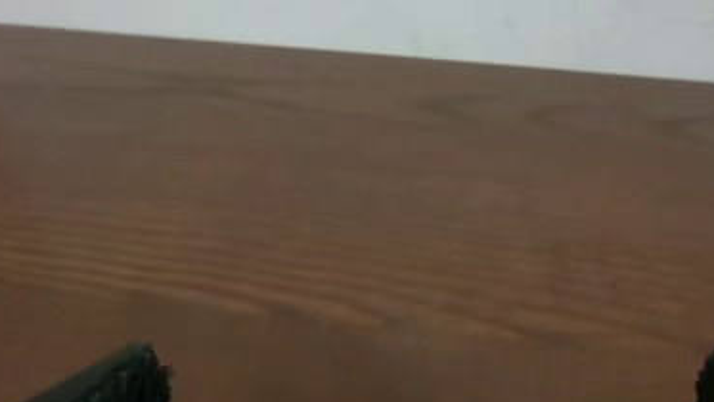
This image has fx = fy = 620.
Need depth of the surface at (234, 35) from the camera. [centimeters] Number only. 63.1
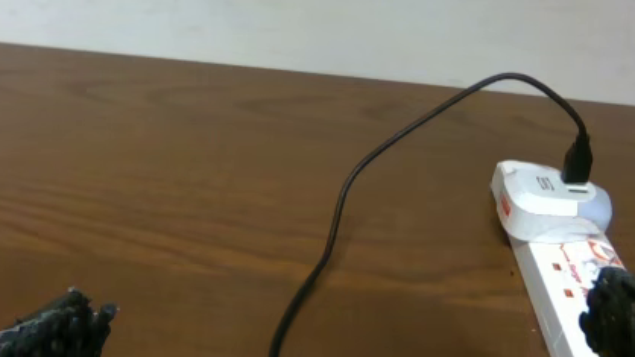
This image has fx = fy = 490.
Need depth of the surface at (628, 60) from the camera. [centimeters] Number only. 56.5
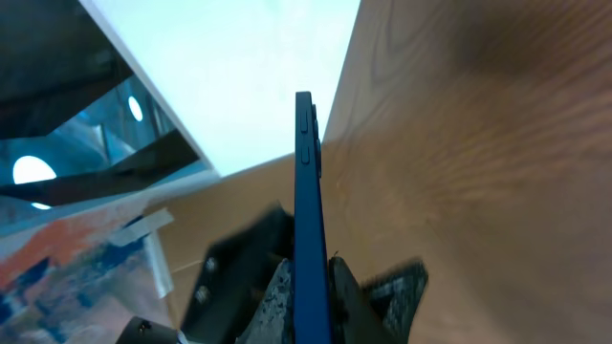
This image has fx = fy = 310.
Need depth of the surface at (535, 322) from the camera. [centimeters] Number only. 35.2
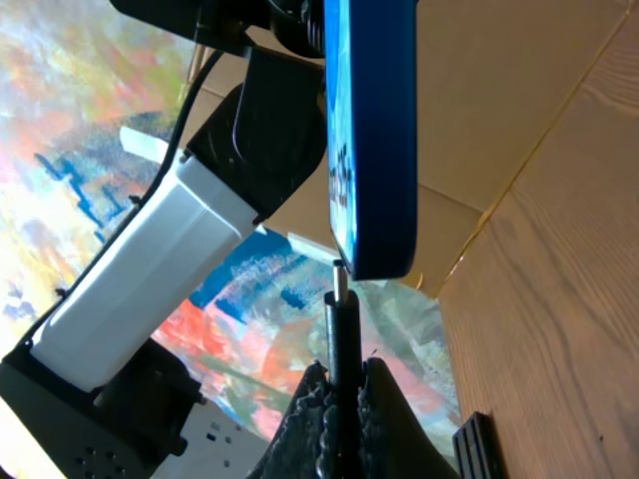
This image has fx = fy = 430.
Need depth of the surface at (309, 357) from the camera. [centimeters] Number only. 102.1
